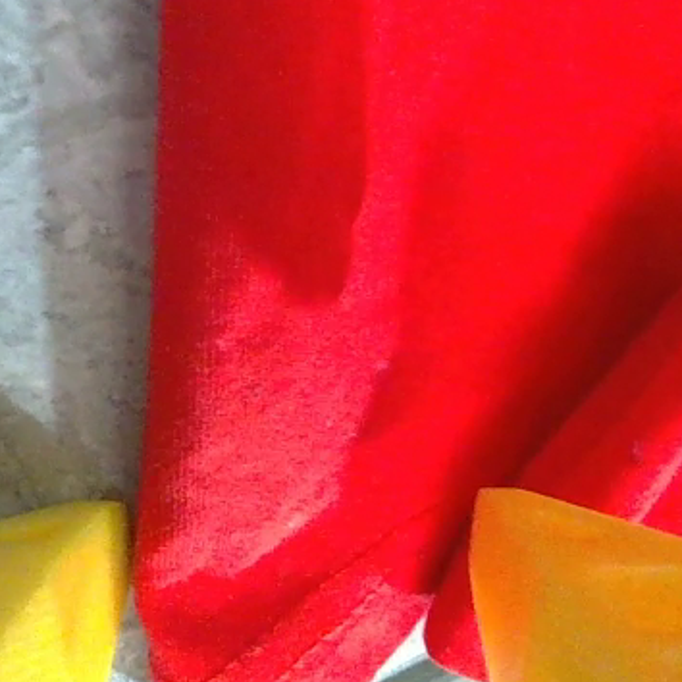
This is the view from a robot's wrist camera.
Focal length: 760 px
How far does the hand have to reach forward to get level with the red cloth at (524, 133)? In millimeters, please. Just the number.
19
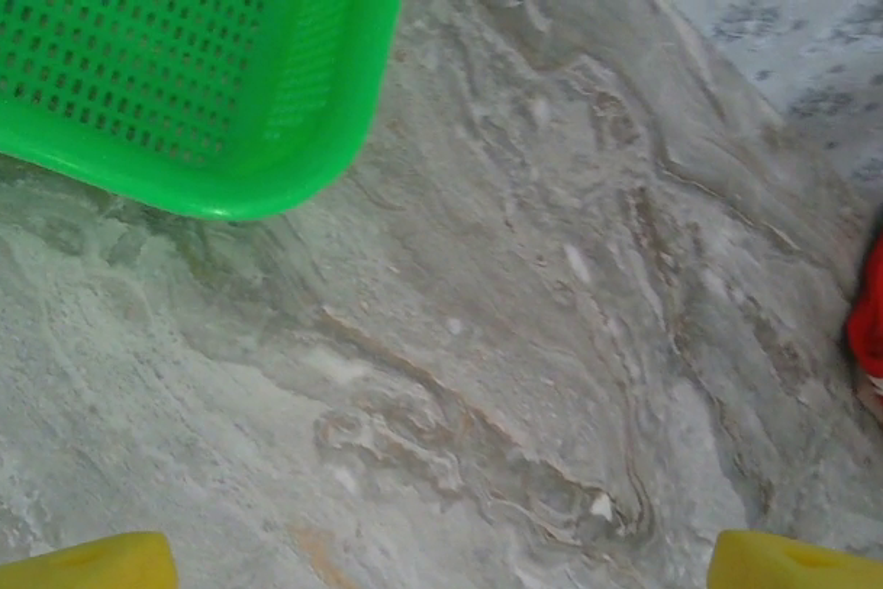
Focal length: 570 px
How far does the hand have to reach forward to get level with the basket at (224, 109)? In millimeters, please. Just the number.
250
